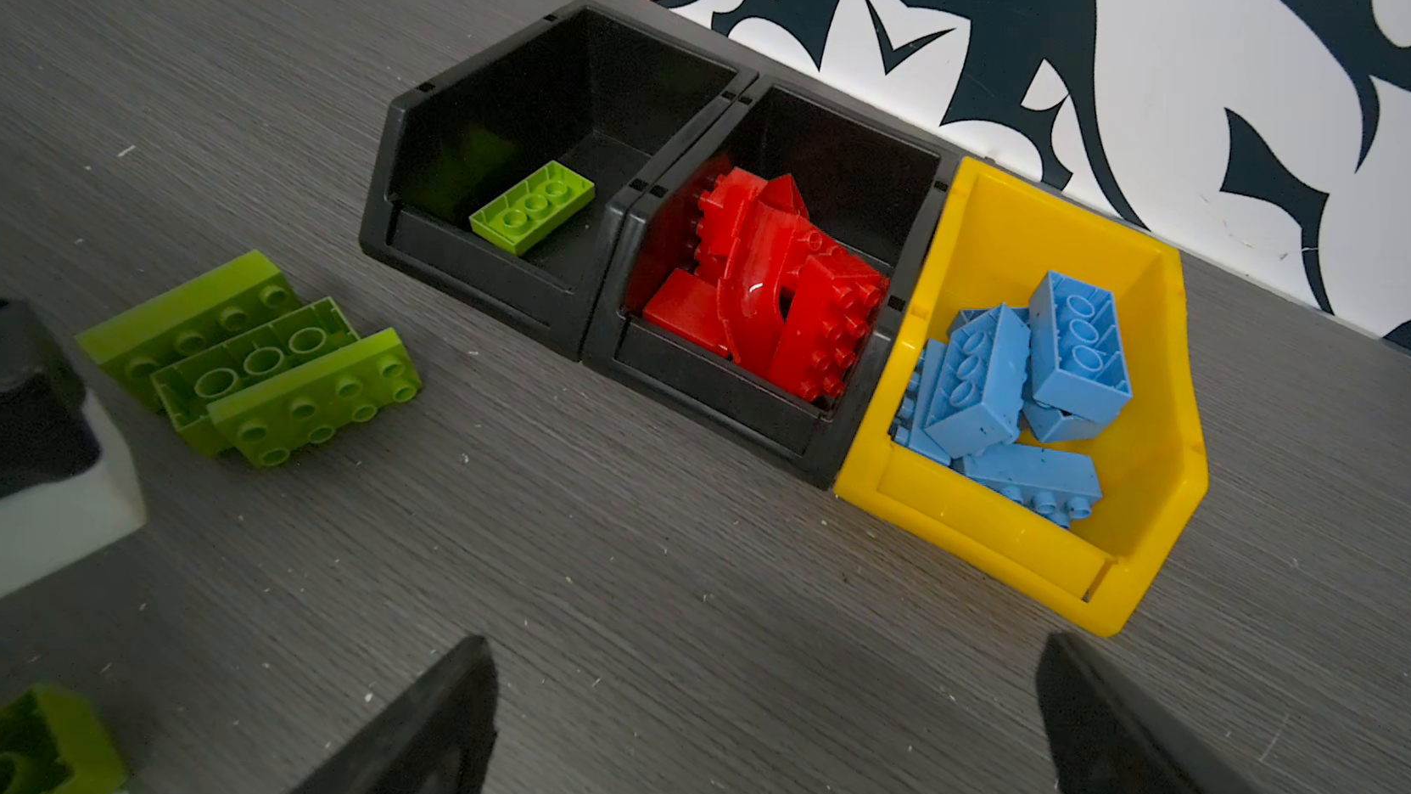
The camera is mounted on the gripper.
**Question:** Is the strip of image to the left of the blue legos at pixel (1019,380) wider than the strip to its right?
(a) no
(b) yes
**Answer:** b

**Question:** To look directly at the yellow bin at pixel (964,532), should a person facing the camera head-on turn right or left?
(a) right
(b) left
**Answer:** b

